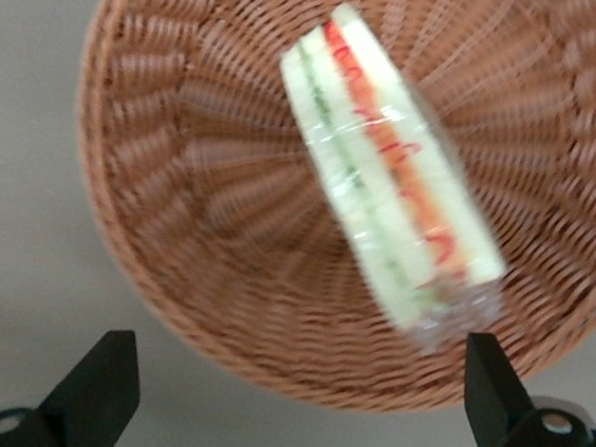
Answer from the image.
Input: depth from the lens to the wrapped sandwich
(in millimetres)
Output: 212 mm.
